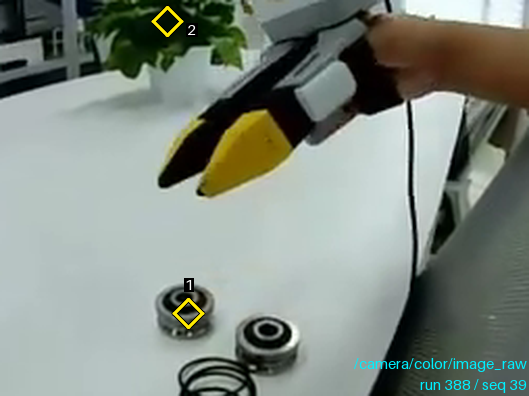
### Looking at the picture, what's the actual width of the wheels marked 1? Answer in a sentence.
The real width of the wheels marked 1 is roughly 3.8 cm.

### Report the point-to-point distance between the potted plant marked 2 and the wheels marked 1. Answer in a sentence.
Taking depth into account, the potted plant marked 2 and the wheels marked 1 are 74.7 cm apart.

